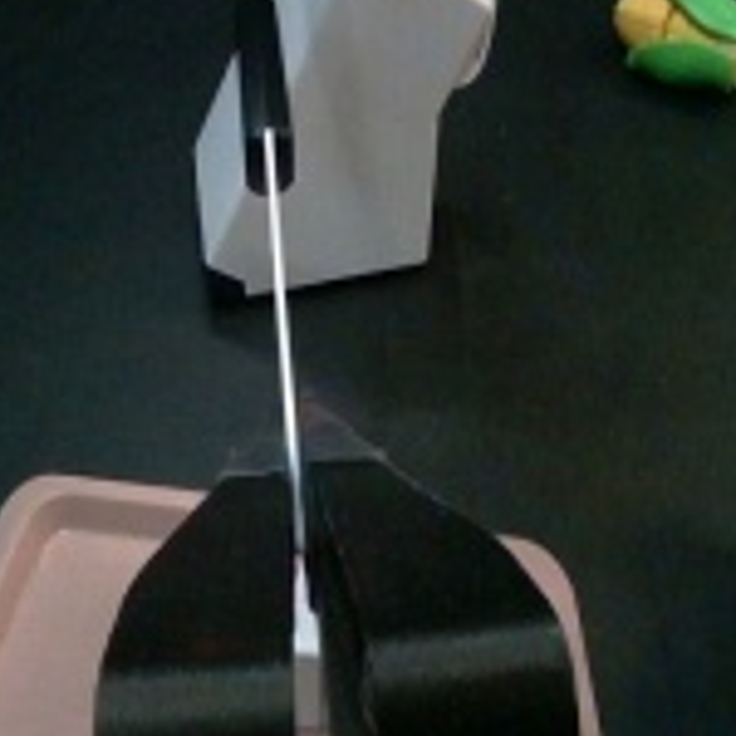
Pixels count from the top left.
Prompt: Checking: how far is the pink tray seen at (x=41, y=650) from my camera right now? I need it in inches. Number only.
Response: 10.3

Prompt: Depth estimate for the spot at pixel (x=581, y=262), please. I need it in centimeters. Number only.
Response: 37.8

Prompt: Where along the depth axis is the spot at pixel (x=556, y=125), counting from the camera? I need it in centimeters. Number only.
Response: 43.8

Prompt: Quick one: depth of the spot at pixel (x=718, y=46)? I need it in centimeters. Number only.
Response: 42.7

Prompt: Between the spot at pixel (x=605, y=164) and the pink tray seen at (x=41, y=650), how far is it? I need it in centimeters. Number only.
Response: 32.6

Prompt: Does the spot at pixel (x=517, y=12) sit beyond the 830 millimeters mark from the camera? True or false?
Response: false

